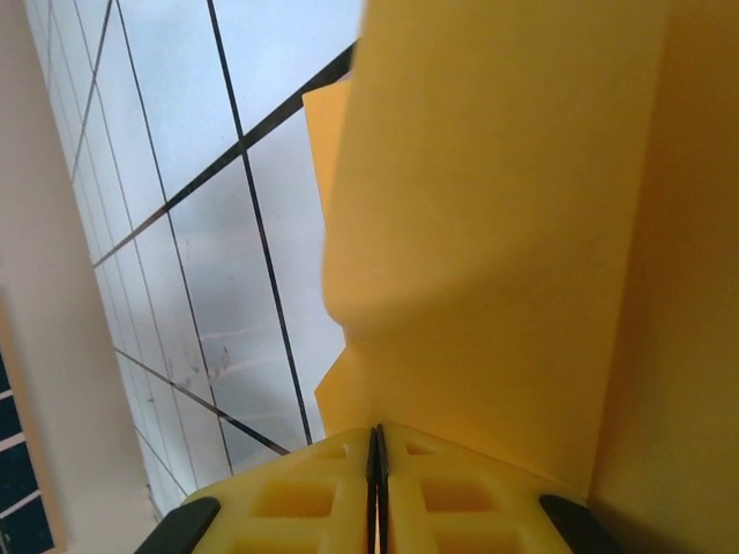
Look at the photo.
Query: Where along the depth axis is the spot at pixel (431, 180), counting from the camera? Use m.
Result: 0.072 m.
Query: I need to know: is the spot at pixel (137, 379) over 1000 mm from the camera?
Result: Nope.
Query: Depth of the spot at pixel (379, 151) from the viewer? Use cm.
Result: 7.9 cm.
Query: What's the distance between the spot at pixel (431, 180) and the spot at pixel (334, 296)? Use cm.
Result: 3.8 cm.
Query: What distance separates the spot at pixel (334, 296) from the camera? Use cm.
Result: 10.0 cm.
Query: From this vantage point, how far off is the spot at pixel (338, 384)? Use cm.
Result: 10.4 cm.
